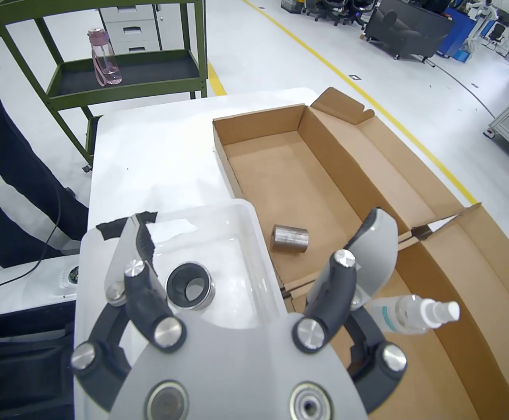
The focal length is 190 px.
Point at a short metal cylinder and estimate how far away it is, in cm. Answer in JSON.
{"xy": [289, 238], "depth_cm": 28.0}
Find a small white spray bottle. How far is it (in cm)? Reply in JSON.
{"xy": [413, 314], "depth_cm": 16.9}
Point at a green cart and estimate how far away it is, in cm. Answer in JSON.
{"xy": [130, 92], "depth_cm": 76.8}
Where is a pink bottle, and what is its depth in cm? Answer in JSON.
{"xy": [103, 59], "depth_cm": 76.8}
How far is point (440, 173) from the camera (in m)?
1.25
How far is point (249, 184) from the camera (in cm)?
36.7
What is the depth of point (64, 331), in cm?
52.6
